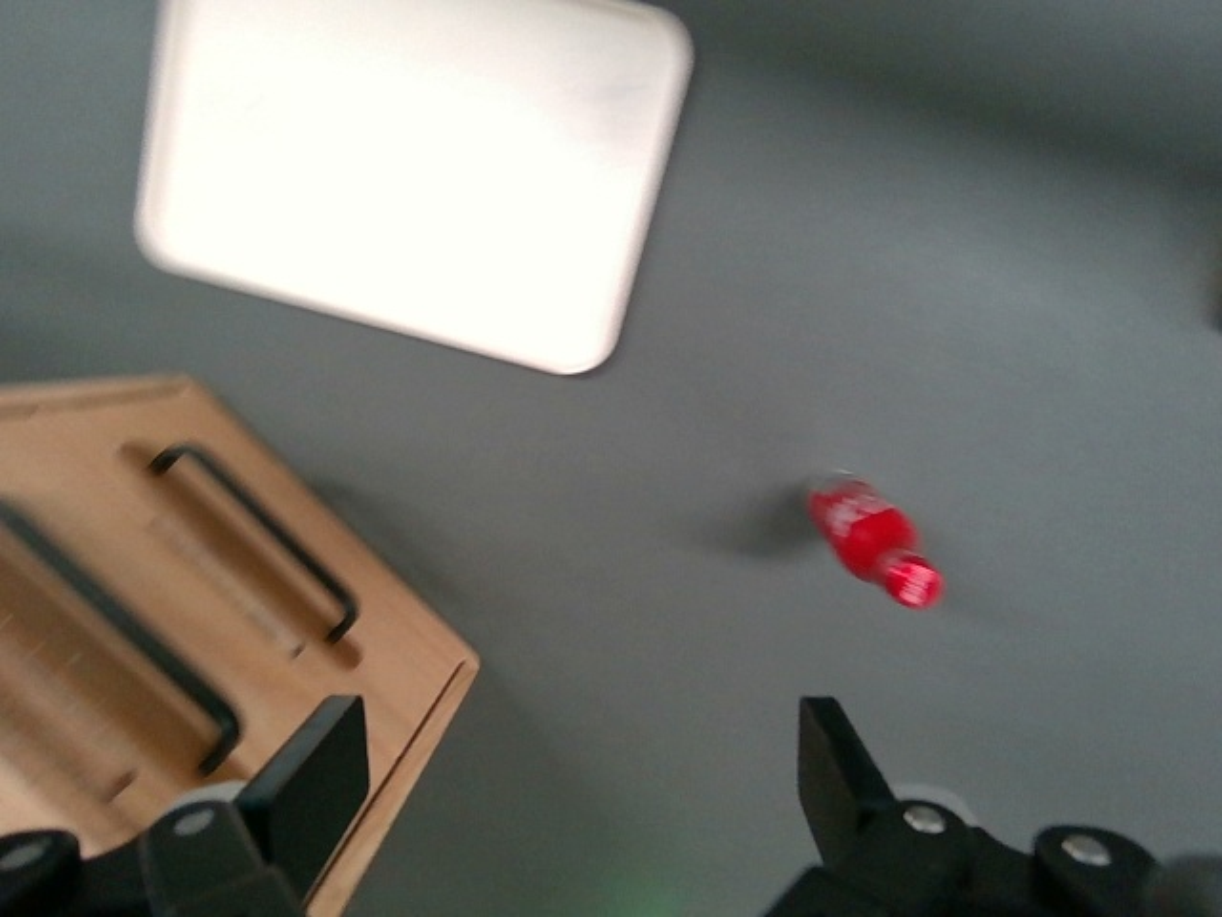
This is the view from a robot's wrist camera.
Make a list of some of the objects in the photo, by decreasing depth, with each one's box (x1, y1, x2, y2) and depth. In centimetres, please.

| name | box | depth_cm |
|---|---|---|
| white rectangular tray | [136, 0, 691, 374] | 55.9 |
| red plastic bottle | [806, 474, 943, 609] | 47.4 |
| wooden drawer box | [0, 376, 477, 915] | 46.3 |

